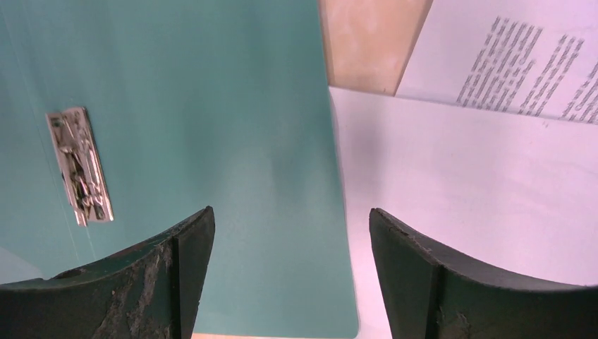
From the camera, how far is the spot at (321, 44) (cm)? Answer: About 19.9 cm.
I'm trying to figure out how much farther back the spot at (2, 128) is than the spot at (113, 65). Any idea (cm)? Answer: Just about 3.9 cm.
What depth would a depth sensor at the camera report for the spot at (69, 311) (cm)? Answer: Its depth is about 5.4 cm.
